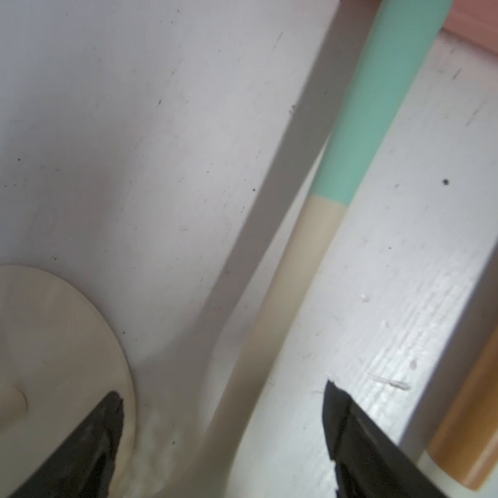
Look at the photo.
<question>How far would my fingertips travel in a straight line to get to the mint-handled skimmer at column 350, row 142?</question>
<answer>Roughly 9.2 cm.</answer>
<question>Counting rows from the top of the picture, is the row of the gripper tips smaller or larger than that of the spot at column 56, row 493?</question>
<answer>Smaller.</answer>
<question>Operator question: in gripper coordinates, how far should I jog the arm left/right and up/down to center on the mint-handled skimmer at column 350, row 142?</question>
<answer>Right 4.2 cm, up 7.4 cm.</answer>
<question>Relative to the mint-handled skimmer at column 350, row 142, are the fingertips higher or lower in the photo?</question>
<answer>Lower.</answer>
